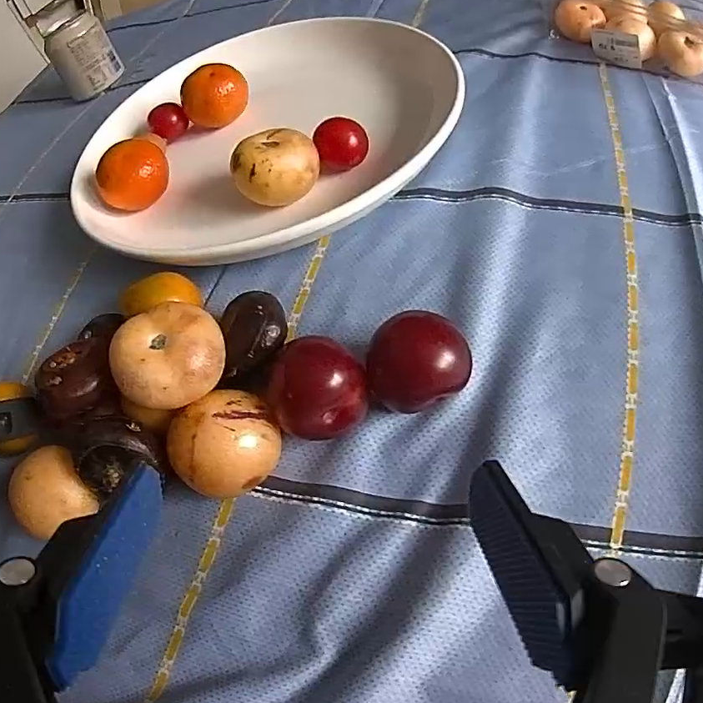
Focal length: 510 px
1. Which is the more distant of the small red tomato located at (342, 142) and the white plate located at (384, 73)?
white plate
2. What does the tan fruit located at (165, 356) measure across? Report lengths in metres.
0.04
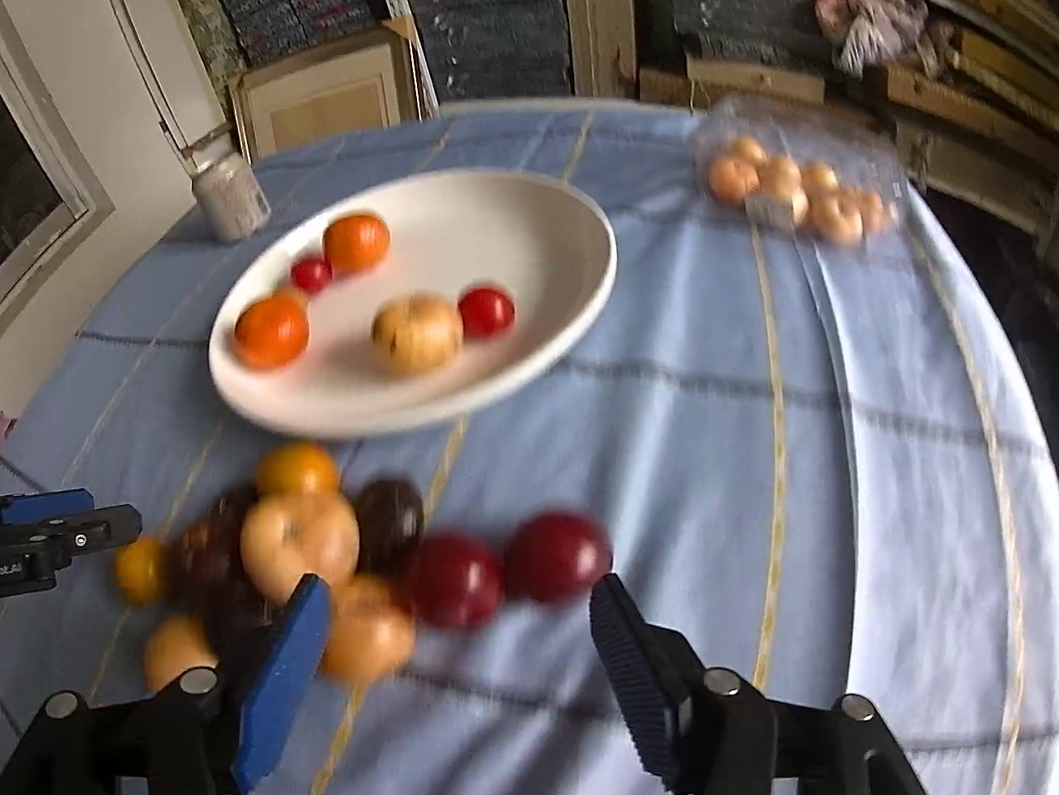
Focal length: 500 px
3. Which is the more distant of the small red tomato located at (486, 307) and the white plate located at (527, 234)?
white plate
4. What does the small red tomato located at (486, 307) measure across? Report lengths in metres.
0.03
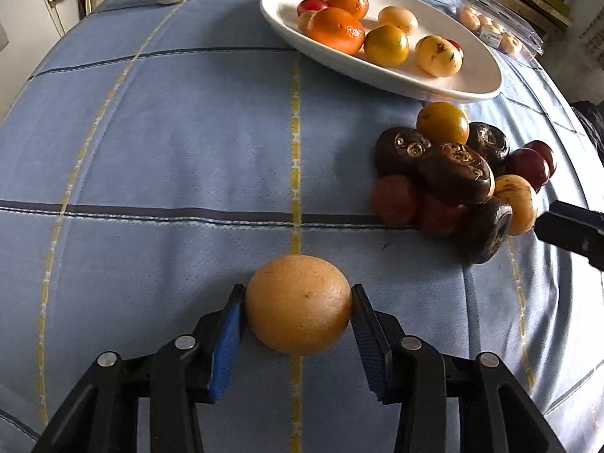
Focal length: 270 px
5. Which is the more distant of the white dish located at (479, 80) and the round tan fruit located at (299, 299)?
white dish
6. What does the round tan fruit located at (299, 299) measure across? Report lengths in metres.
0.04
